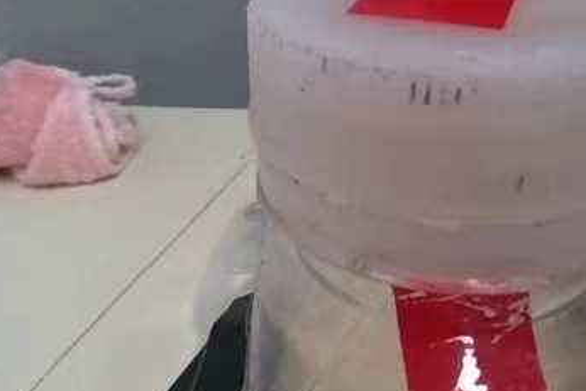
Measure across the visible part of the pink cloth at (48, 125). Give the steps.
Actual size ≈ 9.3 cm
Endpoints: (41, 185), (56, 67)
Apparent size = sqrt((56 - 41)^2 + (185 - 67)^2) = 119 px
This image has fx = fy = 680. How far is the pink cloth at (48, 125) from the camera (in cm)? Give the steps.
Distance from the camera = focal length * actual size / apparent size = 680 * 9.3 / 119 = 53.1 cm
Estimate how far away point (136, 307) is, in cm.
36.8
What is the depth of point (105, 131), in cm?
52.4
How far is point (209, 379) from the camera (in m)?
0.07
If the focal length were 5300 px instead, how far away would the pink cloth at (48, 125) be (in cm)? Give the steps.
Distance from the camera = focal length * actual size / apparent size = 5300 * 9.3 / 119 = 414.2 cm
